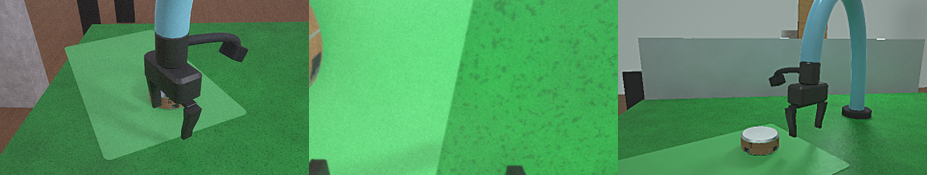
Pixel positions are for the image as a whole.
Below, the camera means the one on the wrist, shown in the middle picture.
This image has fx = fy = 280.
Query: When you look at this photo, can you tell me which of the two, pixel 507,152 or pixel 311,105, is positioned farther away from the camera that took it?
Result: pixel 507,152
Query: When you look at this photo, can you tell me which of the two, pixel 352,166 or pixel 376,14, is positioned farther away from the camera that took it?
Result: pixel 352,166
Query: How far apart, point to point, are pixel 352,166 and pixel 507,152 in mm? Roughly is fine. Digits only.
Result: 96
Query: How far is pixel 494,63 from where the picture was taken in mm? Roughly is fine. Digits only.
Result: 136
